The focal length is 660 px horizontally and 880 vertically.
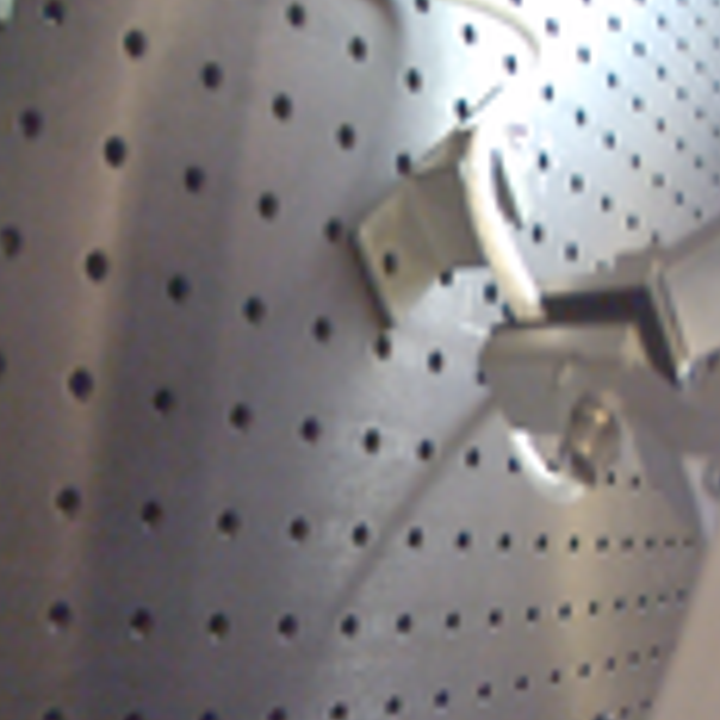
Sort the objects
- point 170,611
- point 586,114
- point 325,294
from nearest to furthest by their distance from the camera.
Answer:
point 170,611, point 325,294, point 586,114

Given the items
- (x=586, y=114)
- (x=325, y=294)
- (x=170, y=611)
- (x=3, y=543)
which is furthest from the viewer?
(x=586, y=114)

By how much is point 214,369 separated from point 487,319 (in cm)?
11.2

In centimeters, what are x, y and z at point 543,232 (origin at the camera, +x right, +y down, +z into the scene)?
(7.8, -4.1, 26.9)

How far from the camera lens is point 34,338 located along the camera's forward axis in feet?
0.517

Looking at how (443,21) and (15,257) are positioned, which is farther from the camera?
(443,21)

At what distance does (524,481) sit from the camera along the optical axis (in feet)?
0.876

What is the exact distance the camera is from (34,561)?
159 millimetres

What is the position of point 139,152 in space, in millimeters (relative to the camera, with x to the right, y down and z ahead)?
(-62, -44, 172)

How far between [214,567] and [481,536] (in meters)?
0.112

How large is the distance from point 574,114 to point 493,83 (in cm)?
5.3

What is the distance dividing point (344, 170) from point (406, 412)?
2.64 inches

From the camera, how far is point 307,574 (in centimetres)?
20.8

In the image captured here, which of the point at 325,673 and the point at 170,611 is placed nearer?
the point at 170,611

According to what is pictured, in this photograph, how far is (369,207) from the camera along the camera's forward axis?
0.714 feet

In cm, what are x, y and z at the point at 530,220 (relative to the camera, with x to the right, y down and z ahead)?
(7.1, -4.4, 26.4)

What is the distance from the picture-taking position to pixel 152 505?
0.183 metres

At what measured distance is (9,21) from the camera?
14.9 centimetres

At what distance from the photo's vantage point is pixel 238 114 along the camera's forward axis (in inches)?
7.44

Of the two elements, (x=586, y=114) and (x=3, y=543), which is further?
(x=586, y=114)

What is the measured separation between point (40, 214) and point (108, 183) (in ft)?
0.066

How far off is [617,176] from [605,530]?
132 millimetres

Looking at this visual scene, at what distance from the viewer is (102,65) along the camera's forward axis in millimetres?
164
